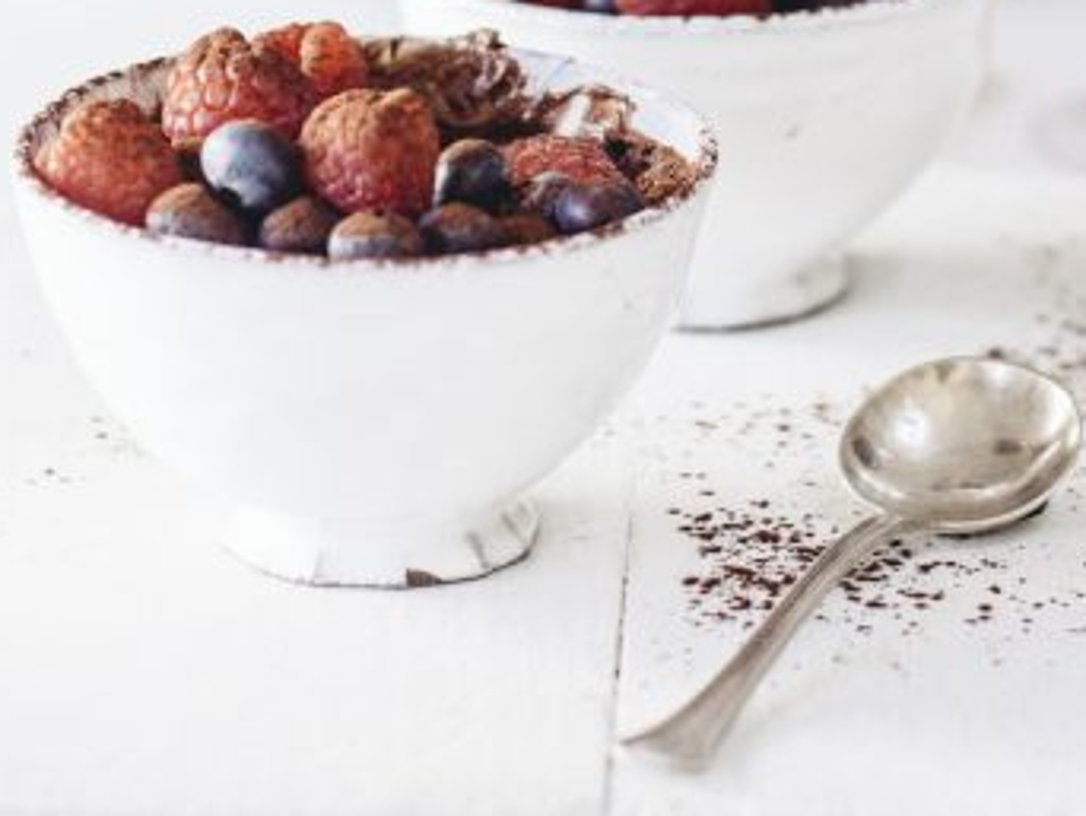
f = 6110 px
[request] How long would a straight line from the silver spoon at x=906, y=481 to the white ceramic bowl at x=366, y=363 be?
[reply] 11.6 cm.
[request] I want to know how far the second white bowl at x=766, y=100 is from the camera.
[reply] 110.2 cm.
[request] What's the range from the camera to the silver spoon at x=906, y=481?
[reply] 104.8 cm.
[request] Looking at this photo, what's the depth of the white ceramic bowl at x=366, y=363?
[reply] 97.8 cm.
